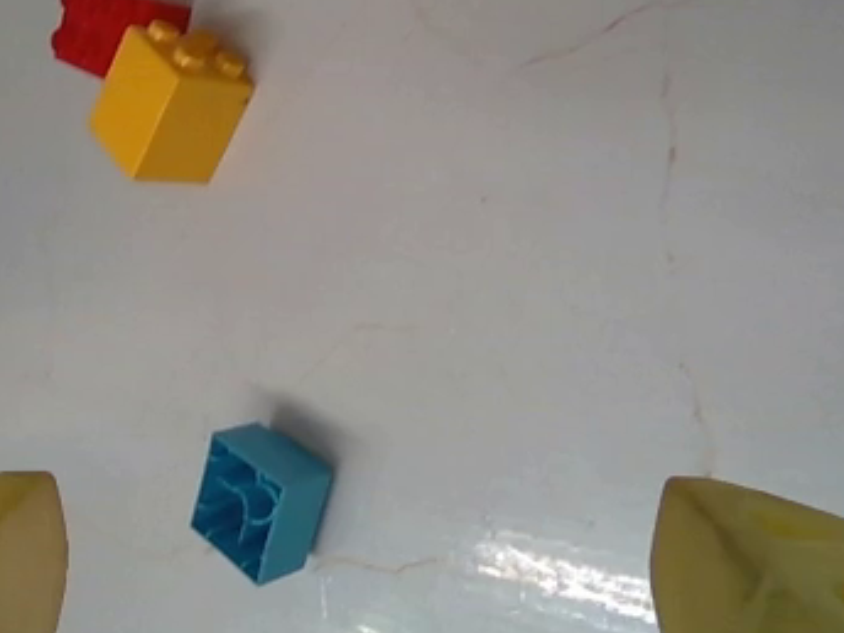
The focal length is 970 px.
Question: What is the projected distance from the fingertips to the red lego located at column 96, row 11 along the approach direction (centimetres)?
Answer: 25.3 cm

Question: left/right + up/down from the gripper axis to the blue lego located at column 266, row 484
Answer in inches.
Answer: Left by 1.0 in / down by 5.2 in

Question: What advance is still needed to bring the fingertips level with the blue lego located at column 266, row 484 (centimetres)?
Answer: 14.0 cm

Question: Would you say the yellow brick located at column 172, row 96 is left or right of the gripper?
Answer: Left

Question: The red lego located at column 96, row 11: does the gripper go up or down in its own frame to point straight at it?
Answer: Down

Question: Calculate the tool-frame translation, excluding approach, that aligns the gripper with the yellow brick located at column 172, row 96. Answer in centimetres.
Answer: Left by 5.5 cm / down by 3.6 cm

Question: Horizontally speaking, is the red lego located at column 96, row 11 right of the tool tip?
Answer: No

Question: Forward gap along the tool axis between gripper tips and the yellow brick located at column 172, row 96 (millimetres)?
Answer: 199 mm

